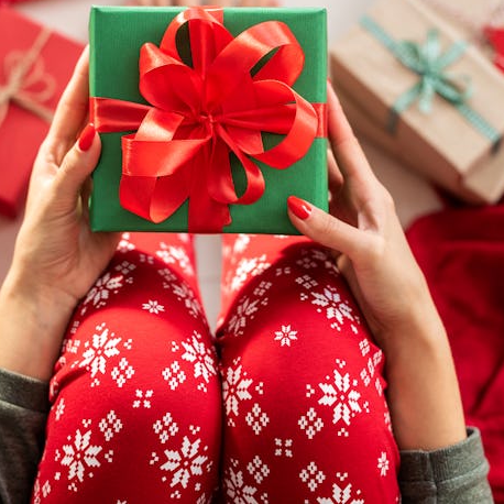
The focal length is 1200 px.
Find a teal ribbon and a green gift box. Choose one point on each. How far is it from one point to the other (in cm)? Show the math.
Teal ribbon: pixel (431, 78), depth ≈ 131.4 cm
Green gift box: pixel (206, 117), depth ≈ 102.6 cm
Gap in the image plane ≈ 25.5 cm
Depth gap = 131.4 − 102.6 = 28.8 cm
Distance = √(gap in the image plane² + depth gap²) = √(25.5² + 28.8²) = 38.5 cm
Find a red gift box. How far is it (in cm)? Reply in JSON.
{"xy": [0, 112], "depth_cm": 133.6}
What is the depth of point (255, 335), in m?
1.050
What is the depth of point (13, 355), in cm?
107.7
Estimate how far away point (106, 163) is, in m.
1.048
